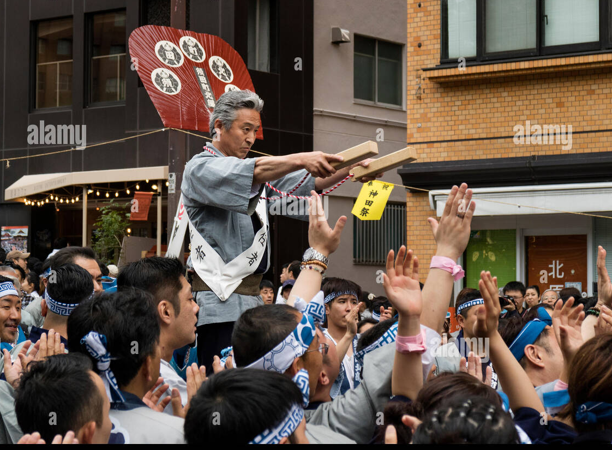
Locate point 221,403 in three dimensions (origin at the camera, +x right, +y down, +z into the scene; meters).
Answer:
(-0.25, 0.53, 2.44)

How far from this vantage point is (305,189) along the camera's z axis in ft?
14.9

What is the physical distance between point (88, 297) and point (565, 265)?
390 inches

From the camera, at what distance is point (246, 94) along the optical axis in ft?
14.1

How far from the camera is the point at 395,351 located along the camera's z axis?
3.14 metres

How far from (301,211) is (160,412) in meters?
1.69

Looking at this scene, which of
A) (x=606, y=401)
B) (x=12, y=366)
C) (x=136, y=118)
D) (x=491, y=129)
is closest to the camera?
(x=606, y=401)

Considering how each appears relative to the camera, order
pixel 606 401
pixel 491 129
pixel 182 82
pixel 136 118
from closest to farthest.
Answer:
pixel 606 401 → pixel 182 82 → pixel 491 129 → pixel 136 118

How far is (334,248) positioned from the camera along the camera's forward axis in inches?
146

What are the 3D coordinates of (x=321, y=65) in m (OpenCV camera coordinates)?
(0.34, -3.50, 18.36)

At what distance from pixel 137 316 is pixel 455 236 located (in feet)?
4.46

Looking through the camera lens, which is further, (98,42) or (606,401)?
(98,42)

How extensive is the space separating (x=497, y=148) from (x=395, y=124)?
21.5 feet

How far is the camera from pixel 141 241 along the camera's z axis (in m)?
16.9

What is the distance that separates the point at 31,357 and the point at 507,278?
1044 cm

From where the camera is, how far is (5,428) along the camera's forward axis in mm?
3642

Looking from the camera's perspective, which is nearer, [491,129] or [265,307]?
[265,307]

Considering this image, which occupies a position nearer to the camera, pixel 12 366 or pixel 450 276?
pixel 450 276

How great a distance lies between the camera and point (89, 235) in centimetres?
1840

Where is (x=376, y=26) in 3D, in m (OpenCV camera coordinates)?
(1.63, -4.57, 19.26)

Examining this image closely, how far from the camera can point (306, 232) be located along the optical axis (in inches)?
702

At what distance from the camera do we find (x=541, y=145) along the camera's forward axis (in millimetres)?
12823
